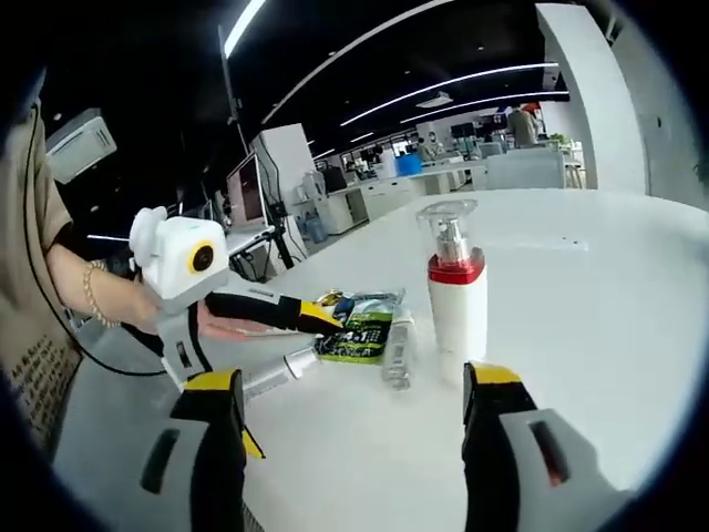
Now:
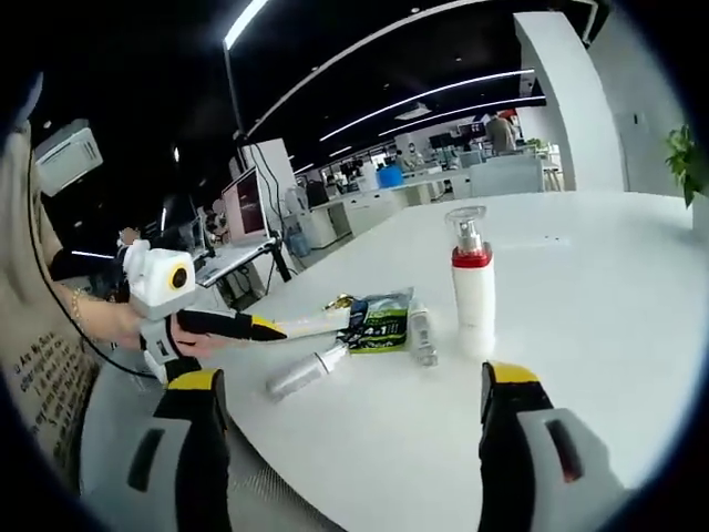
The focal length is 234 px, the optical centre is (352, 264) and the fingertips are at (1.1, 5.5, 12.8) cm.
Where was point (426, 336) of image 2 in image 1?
[401, 353]
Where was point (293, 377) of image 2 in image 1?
[260, 379]
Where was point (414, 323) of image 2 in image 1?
[394, 334]
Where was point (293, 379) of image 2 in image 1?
[259, 381]
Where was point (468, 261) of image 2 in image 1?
[449, 275]
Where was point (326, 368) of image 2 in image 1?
[293, 374]
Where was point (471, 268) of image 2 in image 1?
[452, 285]
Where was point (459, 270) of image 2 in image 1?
[437, 285]
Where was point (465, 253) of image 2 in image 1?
[446, 263]
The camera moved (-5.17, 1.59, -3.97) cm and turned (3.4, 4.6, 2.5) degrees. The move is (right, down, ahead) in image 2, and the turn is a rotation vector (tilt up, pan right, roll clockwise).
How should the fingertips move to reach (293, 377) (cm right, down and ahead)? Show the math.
Same point in image 1: (260, 379)
Lens distortion: too large to triangulate
Depth ~ 26.5 cm
Right of the camera ~ -7.6 cm
Down from the camera ~ 14.3 cm
From the fingertips = (right, down, depth) - fingertips = (-7.6, 14.3, 26.5) - (1.1, 5.5, 12.8) = (-8.7, 8.8, 13.7) cm
Between the fingers? no
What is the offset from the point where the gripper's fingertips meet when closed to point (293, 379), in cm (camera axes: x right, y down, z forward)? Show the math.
Same point in image 1: (259, 381)
Lens distortion: too large to triangulate
Depth ~ 26.3 cm
Right of the camera ~ -7.5 cm
Down from the camera ~ 14.5 cm
From the fingertips = (right, down, depth) - fingertips = (-7.5, 14.5, 26.3) - (1.1, 5.5, 12.8) = (-8.6, 9.0, 13.5) cm
Between the fingers? no
